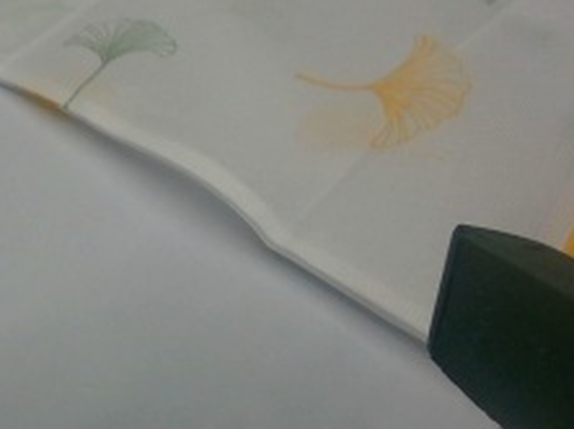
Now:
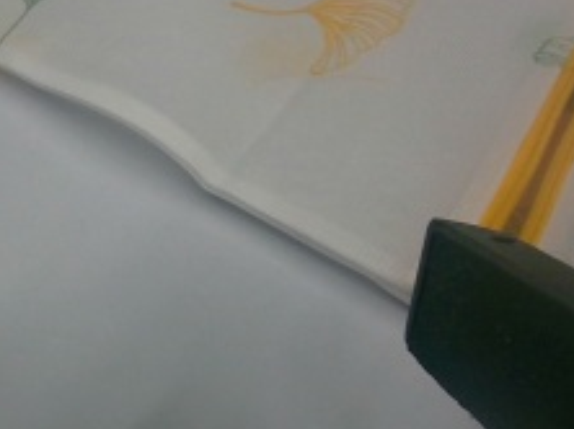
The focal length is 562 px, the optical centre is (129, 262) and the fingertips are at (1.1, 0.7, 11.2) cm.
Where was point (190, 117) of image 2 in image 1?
[255, 177]
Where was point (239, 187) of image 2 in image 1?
[301, 247]
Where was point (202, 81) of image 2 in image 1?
[268, 144]
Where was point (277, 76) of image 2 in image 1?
[339, 146]
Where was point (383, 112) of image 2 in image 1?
[442, 189]
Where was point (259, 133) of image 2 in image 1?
[322, 197]
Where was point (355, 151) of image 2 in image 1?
[414, 223]
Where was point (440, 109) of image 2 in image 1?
[496, 191]
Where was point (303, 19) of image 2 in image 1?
[365, 95]
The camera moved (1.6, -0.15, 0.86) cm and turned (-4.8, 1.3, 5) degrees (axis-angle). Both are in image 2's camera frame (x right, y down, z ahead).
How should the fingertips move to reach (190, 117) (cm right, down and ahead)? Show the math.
Match in image 1: (255, 177)
Lens distortion: small
With the camera's turn undone = (255, 177) rotated by (4.8, -1.3, -5) degrees = (234, 118)
Shift in x = 234 - 190 = 44 px
Pixels from centre = 234 - 129 = 105 px
Depth = (focal length * move right - pixels from centre * move ahead) / shift = (562 * 1.6 - 105 * 0.86) / 44 = (899.2 - 90.3) / 44 = 808.9 / 44 = 18.4 cm
Right of the camera = (x - centre x) * depth / focal length = (190 - 129) * 18.4 / 562 = 2.0 cm
Down from the camera = (y - centre y) * depth / focal length = (117 - 262) * 18.4 / 562 = -4.7 cm
From the fingertips = (right, down, depth) - fingertips = (2.0, -4.7, 18.4) - (1.1, 0.7, 11.2) = (0.9, -5.4, 7.2) cm
Between the fingers? no
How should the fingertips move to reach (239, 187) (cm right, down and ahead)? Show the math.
Match in image 1: (301, 247)
Lens distortion: small
With the camera's turn undone = (301, 247) rotated by (4.8, -1.3, -5) degrees = (284, 186)
Shift in x = 284 - 239 = 45 px
Pixels from centre = 284 - 129 = 155 px
Depth = (focal length * move right - pixels from centre * move ahead) / shift = (562 * 1.6 - 155 * 0.86) / 45 = (899.2 - 133.3) / 45 = 765.9 / 45 = 17.0 cm
Right of the camera = (x - centre x) * depth / focal length = (239 - 129) * 17.0 / 562 = 3.3 cm
Down from the camera = (y - centre y) * depth / focal length = (187 - 262) * 17.0 / 562 = -2.3 cm
From the fingertips = (right, down, depth) - fingertips = (3.3, -2.3, 17.0) - (1.1, 0.7, 11.2) = (2.2, -3.0, 5.8) cm
Between the fingers? no
